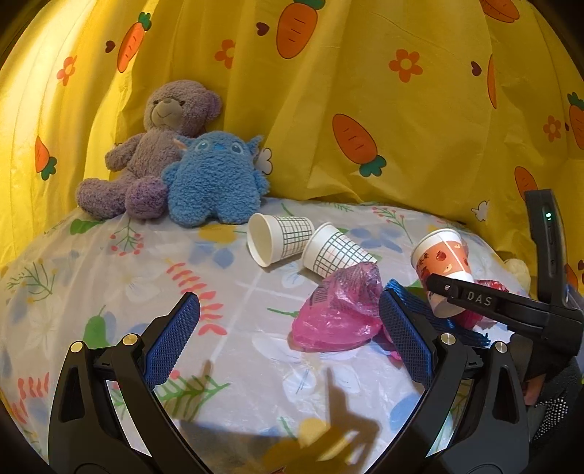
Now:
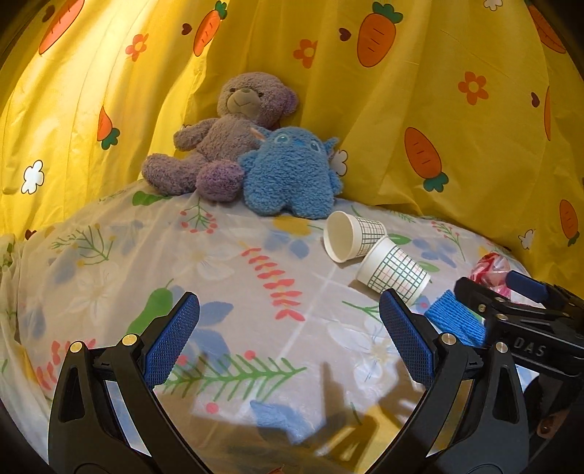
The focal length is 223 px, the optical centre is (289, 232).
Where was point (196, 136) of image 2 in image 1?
[125, 155]
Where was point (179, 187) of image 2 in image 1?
[111, 210]
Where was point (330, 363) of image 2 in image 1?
[255, 377]
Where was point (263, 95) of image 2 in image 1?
[185, 103]
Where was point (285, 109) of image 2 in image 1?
[209, 114]
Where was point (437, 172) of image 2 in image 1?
[372, 156]
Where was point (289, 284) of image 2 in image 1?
[211, 297]
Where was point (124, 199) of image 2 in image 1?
[63, 230]
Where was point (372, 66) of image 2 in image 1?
[293, 57]
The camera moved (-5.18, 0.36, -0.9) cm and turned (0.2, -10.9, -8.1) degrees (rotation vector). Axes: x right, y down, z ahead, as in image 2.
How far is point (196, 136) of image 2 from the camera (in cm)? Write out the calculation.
Match in image 1: (125, 155)
Lens distortion: too large to triangulate
Depth ≈ 47.5 cm
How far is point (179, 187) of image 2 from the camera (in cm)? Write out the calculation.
Match in image 1: (111, 210)
Lens distortion: too large to triangulate
Depth ≈ 39.9 cm
